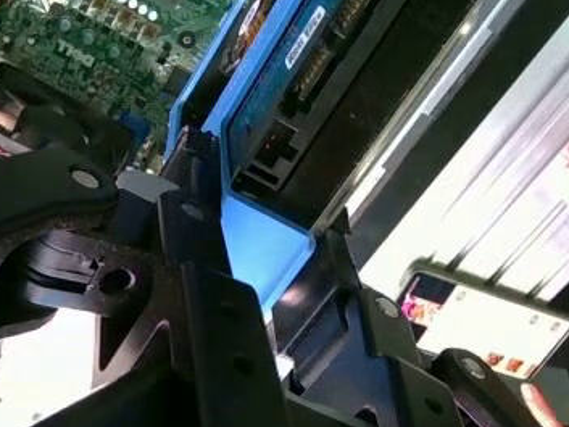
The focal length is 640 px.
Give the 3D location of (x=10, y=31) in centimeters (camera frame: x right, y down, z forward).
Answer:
(-18.3, -12.2, 41.6)

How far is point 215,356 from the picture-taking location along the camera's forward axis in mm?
80

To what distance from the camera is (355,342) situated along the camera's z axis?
118 millimetres

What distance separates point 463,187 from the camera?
0.521m

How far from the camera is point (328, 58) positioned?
13.9cm

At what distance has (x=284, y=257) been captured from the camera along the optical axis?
14.7cm

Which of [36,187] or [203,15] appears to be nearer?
[36,187]

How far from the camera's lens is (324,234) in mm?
149

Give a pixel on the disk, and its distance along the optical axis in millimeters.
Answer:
(350,12), 136 millimeters

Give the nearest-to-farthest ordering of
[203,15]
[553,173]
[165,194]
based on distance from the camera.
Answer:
1. [165,194]
2. [203,15]
3. [553,173]

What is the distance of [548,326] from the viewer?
22.91 inches

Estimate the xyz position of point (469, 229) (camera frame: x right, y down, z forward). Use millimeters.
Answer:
(151, 14, 540)

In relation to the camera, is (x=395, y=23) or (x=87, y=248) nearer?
(x=87, y=248)

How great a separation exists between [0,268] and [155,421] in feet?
0.127

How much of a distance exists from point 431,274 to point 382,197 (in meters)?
0.239

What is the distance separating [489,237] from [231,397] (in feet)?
1.645

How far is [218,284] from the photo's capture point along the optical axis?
0.310ft

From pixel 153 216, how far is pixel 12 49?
36.5cm
